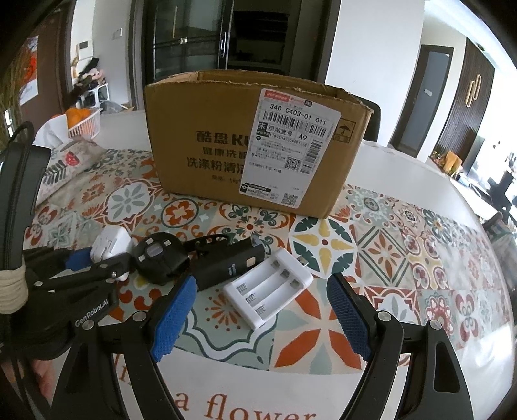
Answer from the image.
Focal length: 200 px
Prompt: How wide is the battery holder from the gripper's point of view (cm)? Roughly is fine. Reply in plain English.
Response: 5 cm

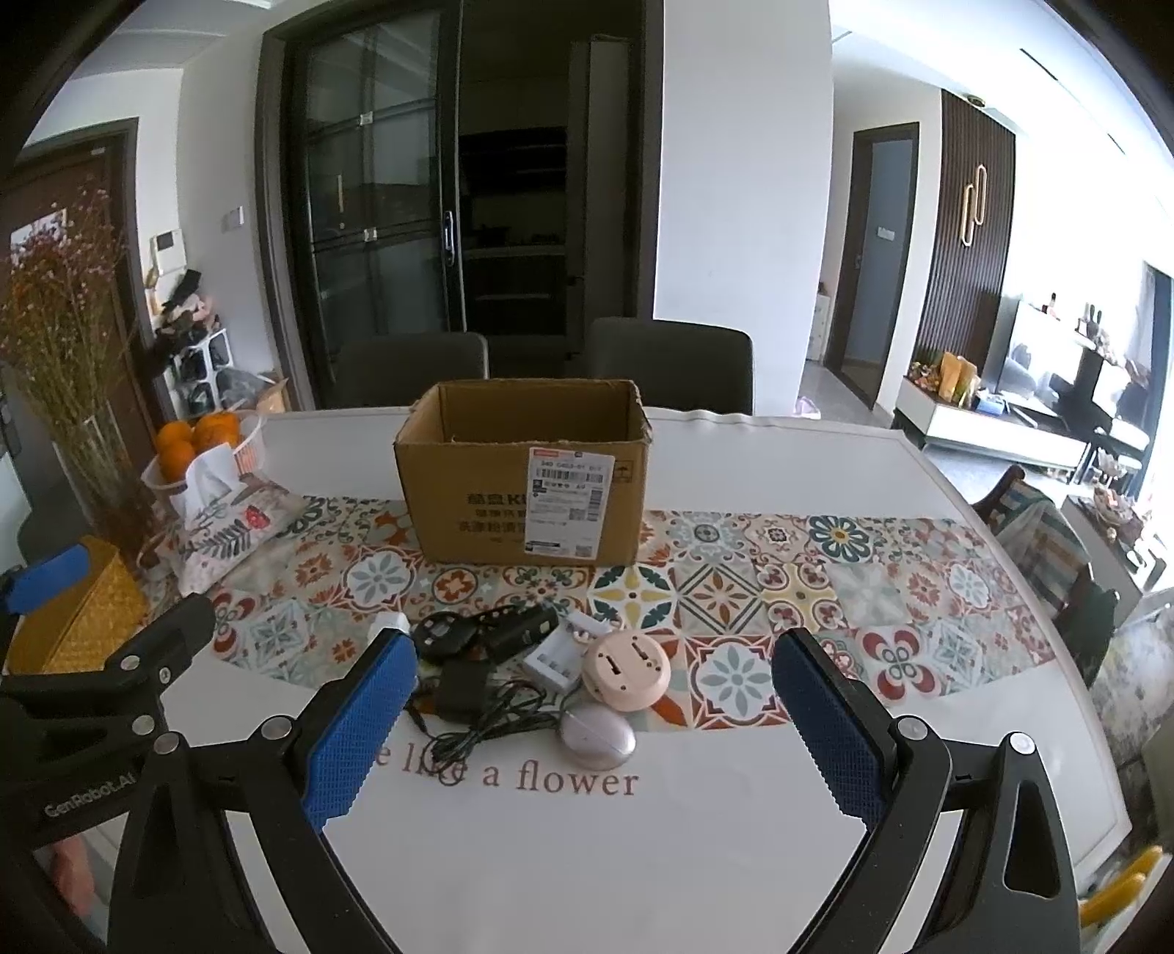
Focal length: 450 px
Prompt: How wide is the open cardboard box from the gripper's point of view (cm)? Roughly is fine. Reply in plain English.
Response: 24 cm

